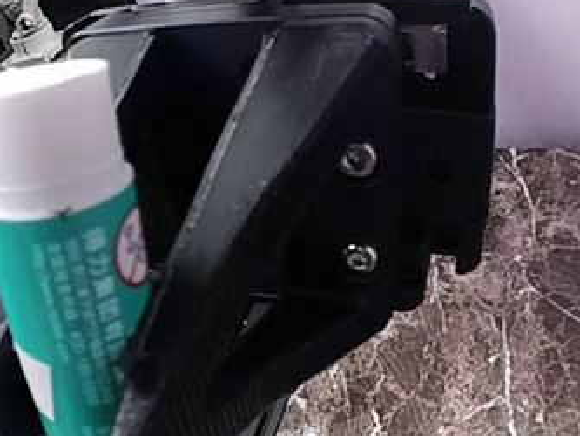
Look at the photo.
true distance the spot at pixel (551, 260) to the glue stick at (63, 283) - 0.578 metres
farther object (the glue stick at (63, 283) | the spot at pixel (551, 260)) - the spot at pixel (551, 260)
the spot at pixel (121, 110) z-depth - 0.100 metres
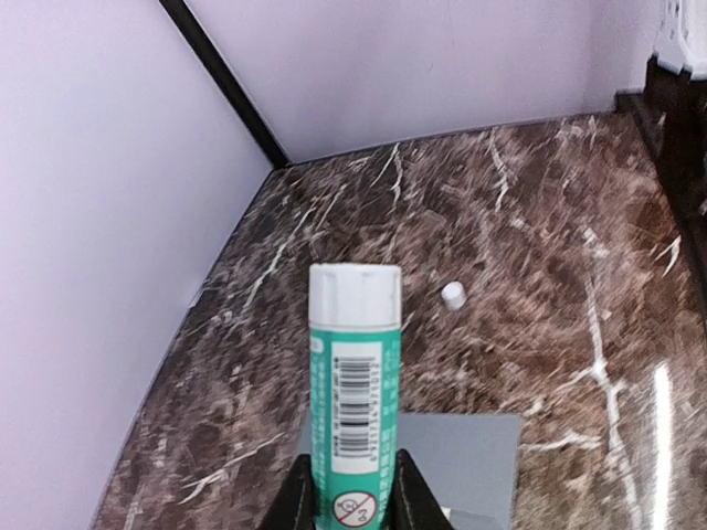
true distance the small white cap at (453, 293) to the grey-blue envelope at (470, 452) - 0.163 metres
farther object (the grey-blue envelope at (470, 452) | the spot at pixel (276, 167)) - the spot at pixel (276, 167)
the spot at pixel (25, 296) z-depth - 0.396 metres
